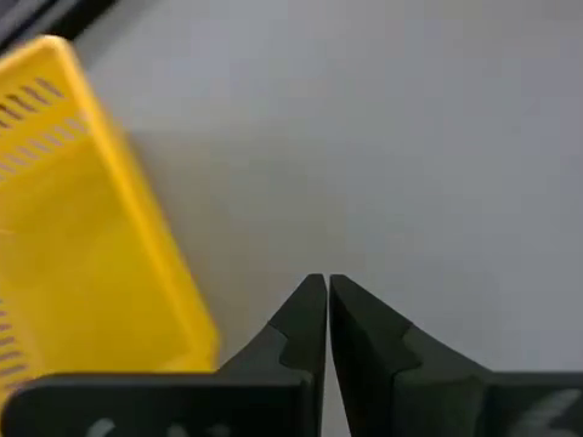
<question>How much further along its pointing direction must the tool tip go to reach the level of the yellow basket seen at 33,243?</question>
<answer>8.7 cm.</answer>
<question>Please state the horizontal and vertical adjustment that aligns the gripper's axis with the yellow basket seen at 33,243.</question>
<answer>14.2 cm left, 2.2 cm down.</answer>
